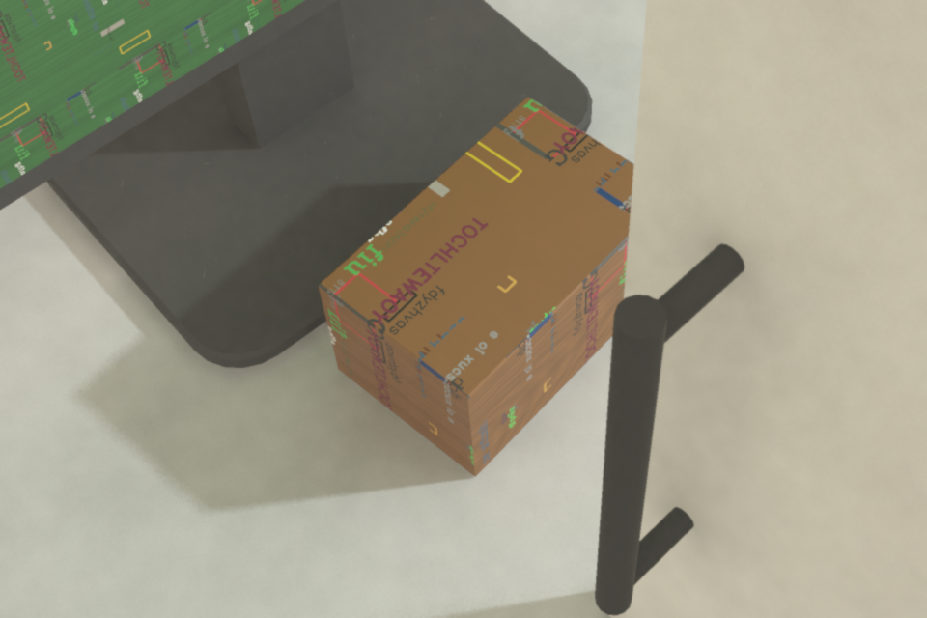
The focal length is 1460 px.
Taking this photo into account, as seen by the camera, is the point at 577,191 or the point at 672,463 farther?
the point at 577,191

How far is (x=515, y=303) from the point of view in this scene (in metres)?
0.549

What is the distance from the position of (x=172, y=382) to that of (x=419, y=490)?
11.7 cm

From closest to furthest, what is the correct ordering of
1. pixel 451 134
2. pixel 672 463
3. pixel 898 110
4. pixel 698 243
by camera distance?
pixel 898 110 → pixel 698 243 → pixel 672 463 → pixel 451 134

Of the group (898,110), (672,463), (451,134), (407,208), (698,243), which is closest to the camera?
(898,110)

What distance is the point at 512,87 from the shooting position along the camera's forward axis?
0.680 meters

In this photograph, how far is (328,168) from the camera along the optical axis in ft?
2.162

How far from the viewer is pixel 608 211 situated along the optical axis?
1.869ft

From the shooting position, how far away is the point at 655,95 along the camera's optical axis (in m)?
0.301

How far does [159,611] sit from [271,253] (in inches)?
6.42

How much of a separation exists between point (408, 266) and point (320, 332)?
0.079 metres

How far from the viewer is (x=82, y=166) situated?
667 millimetres

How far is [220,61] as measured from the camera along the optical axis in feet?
1.959

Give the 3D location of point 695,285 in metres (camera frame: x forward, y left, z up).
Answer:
(0.311, -0.050, 0.005)

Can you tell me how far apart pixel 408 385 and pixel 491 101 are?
0.564 feet

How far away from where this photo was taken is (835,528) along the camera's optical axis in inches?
14.28

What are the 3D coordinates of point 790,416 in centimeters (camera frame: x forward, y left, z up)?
(34.4, -7.7, -2.5)

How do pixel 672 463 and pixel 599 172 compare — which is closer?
pixel 672 463

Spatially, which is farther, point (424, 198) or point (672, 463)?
point (424, 198)

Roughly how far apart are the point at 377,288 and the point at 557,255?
70 millimetres

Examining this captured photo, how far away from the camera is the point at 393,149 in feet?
2.176

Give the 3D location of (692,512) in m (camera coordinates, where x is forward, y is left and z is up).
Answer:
(0.424, -0.067, -0.059)

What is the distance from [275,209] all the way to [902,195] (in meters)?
0.420
